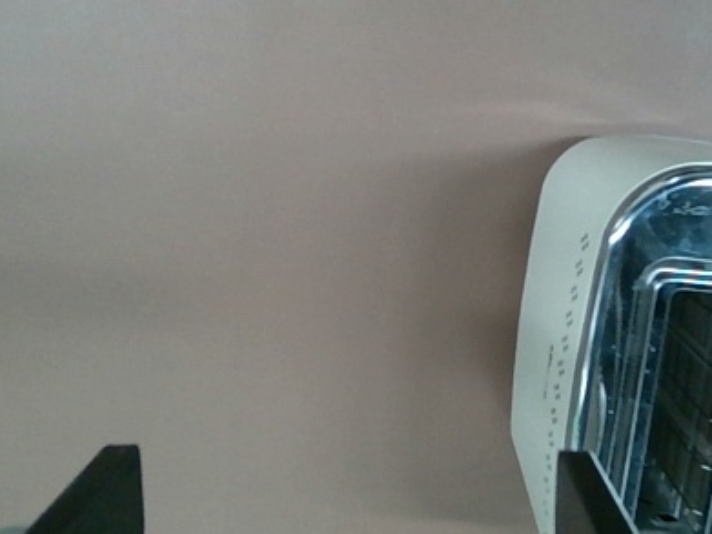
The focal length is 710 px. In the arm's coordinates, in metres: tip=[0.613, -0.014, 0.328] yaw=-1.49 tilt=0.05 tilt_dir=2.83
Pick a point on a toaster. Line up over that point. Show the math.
Toaster: pixel (691, 372)
Going straight down, the gripper lands at: (390, 217)
Error right in the image ≈ 0.158 m
Error up in the image ≈ -0.058 m
Image right, in the arm's axes = (cos(yaw), sin(yaw)) = (cos(-1.49), sin(-1.49)) = (0.081, -0.997)
Image up, in the arm's axes = (-sin(yaw), cos(yaw)) = (0.997, 0.081)
Move = error right * image right + error up * image up = 0.158 * (0.081, -0.997) + (-0.058) * (0.997, 0.081) = (-0.045, -0.162) m
Goal = tip + move = (0.613, -0.014) + (-0.045, -0.162) = (0.568, -0.176) m
Distance to move = sqrt((-0.045)^2 + (-0.162)^2) = 0.168 m
Lined up already (within 0.02 m)? 0.168 >= 0.02, so no
